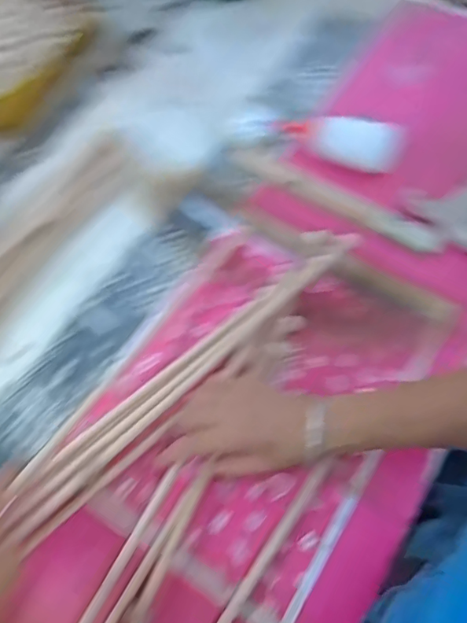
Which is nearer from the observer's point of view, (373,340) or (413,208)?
(373,340)

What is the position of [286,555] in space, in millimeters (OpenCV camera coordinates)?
(51, 235, 479)

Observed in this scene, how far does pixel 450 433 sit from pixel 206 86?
2.067 ft

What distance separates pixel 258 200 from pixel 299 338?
214mm

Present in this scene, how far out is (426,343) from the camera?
566 millimetres

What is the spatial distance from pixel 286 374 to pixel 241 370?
0.05 meters

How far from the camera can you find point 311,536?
1.586ft

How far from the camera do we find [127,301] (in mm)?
618

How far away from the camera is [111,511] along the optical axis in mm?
504

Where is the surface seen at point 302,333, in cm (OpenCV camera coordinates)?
(7.9, 2.6, 57.5)

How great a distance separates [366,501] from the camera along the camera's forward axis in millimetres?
487

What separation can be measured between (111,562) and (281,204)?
468mm

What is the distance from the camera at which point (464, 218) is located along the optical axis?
0.60 meters

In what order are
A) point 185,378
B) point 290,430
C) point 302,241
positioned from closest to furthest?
point 290,430
point 185,378
point 302,241

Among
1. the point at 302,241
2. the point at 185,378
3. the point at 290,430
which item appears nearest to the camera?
the point at 290,430

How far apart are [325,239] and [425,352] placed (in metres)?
0.17

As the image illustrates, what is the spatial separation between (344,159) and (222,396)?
381 mm

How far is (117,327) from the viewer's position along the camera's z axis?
0.60m

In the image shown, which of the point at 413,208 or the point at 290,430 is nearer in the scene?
the point at 290,430

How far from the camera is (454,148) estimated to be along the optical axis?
1.31 m

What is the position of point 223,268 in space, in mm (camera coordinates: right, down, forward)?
(-13, -55, 635)

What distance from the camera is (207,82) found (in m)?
0.80

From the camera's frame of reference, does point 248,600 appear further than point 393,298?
No
